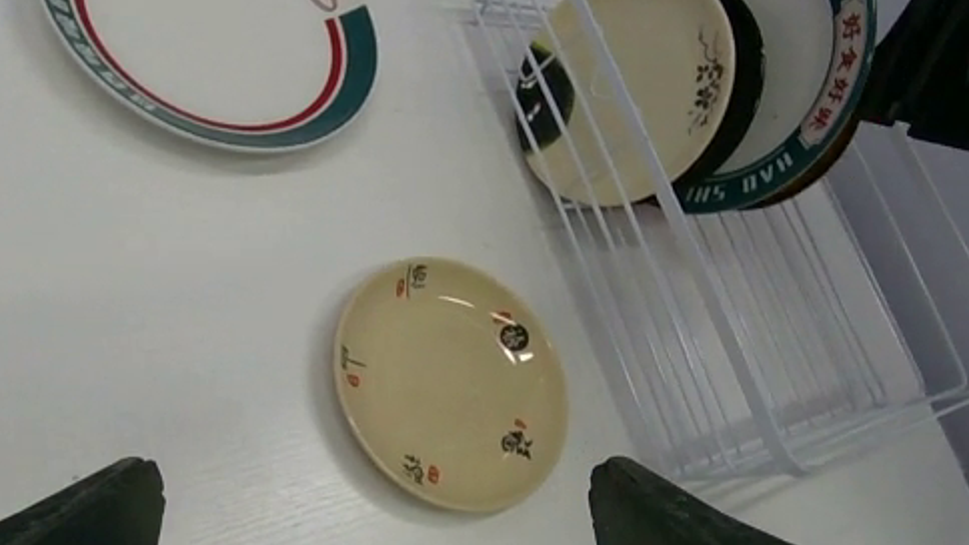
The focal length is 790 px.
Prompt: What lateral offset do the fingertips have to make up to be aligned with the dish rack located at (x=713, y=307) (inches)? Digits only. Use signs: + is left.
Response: -6.9

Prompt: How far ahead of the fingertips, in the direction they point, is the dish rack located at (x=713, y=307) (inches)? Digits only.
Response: 8.7

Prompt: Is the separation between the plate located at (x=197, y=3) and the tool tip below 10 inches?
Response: No

